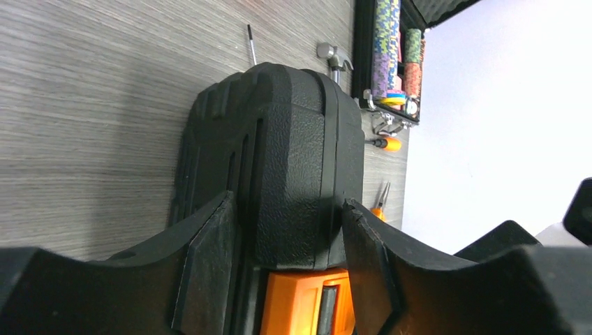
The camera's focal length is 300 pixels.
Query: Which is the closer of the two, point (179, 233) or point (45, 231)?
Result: Point (179, 233)
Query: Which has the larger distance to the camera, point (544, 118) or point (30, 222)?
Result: Point (544, 118)
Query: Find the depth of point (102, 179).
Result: About 192 mm
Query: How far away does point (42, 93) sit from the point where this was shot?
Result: About 164 mm
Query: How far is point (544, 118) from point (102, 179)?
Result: About 822 mm
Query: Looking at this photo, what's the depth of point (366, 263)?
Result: About 99 mm
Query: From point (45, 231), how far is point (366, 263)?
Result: About 179 mm
